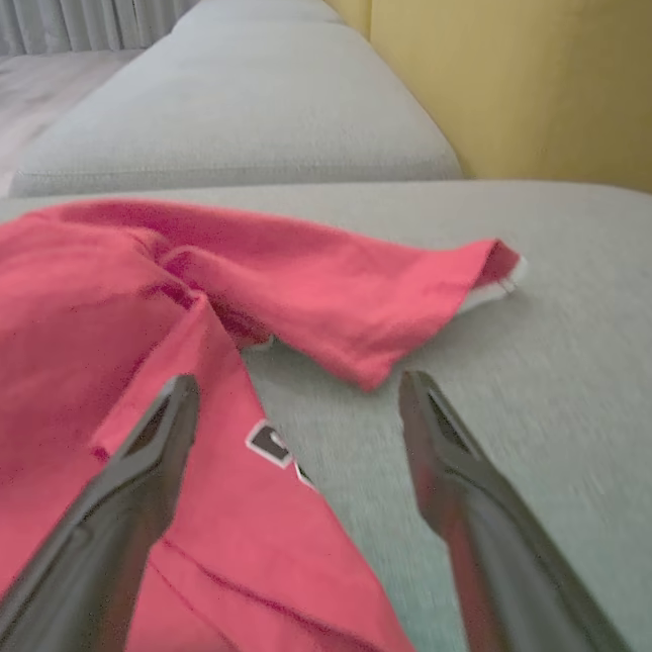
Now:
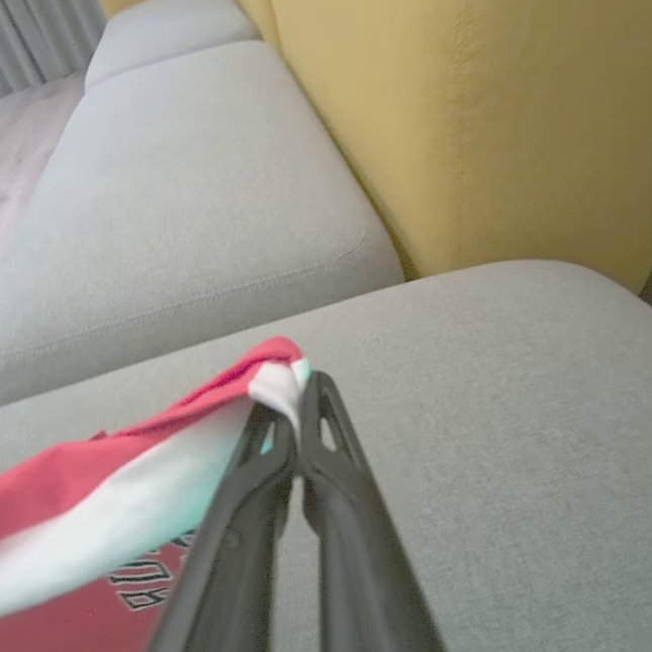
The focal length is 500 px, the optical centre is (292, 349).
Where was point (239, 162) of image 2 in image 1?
[324, 81]
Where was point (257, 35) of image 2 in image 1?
[347, 25]
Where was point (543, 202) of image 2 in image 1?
[633, 147]
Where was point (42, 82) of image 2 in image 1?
[121, 48]
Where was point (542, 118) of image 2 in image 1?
out of view
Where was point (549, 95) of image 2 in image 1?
out of view
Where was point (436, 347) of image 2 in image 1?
[526, 203]
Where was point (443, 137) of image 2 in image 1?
[552, 54]
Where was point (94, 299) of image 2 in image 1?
[158, 145]
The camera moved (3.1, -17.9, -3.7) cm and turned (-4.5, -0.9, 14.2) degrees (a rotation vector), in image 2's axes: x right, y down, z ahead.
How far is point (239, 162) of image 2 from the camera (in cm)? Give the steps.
Match in image 1: (324, 81)
Lens distortion: small
Corrected for the turn = (324, 81) rotated by (4.5, 0.9, -14.2) degrees = (259, 28)
Disparity in y = 28 - 162 = -134 px
Pixels from centre = 28 - 349 = -321 px
Depth = (focal length * move down - pixels from centre * move ahead) / disparity = (500 * (-17.9) - (-321) * (-3.7)) / (-134) = (-8950 - 1187.7) / (-134) = -10137.7 / (-134) = 75.7 cm
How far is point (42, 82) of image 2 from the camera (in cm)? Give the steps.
Match in image 1: (121, 48)
Lens distortion: small
Corrected for the turn = (121, 48) rotated by (4.5, 0.9, -14.2) degrees = (45, 48)
Disparity in y = 48 - 82 = -34 px
Pixels from centre = 48 - 349 = -301 px
Depth = (focal length * move down - pixels from centre * move ahead) / disparity = (500 * (-17.9) - (-301) * (-3.7)) / (-34) = (-8950 - 1113.7) / (-34) = -10063.7 / (-34) = 296.0 cm
